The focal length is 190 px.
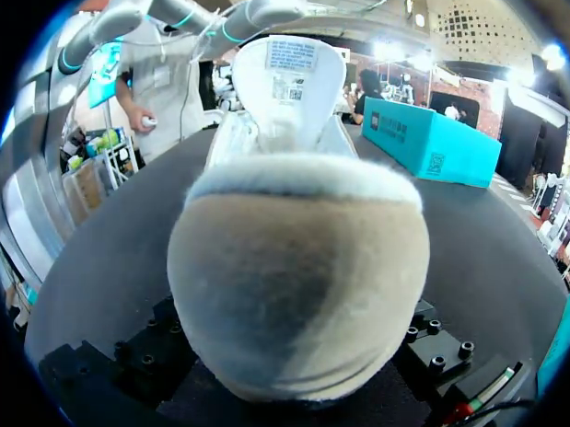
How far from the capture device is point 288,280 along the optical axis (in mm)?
38

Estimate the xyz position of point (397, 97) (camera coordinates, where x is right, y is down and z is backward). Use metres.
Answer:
(2.463, -2.639, -3.222)

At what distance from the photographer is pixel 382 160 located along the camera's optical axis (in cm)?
38.5

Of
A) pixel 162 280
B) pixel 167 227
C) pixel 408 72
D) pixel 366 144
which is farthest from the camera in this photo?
pixel 408 72

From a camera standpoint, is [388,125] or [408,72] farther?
[408,72]

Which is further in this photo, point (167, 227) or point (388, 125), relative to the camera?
point (388, 125)

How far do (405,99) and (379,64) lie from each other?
1.37 meters

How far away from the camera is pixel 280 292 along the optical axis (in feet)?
0.12

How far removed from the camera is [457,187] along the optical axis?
0.30m

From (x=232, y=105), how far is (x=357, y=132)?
281.9 cm

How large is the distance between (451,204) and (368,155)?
0.733ft

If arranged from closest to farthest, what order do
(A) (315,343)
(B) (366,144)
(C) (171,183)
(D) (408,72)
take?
1. (A) (315,343)
2. (C) (171,183)
3. (B) (366,144)
4. (D) (408,72)

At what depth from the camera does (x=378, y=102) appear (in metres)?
0.44

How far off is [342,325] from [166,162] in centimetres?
51.7

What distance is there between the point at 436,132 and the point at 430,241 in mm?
229

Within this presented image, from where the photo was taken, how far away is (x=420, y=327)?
0.06 meters

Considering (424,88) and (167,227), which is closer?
(167,227)

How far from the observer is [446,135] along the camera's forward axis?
0.830 feet

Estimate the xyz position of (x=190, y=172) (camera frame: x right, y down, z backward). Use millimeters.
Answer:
(-185, -80, -340)

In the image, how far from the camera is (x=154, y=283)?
0.455 feet

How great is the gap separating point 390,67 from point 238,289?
5.37 meters

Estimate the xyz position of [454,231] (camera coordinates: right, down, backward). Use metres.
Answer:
(0.227, 0.023, -0.186)

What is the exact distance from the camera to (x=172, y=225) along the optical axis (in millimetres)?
207
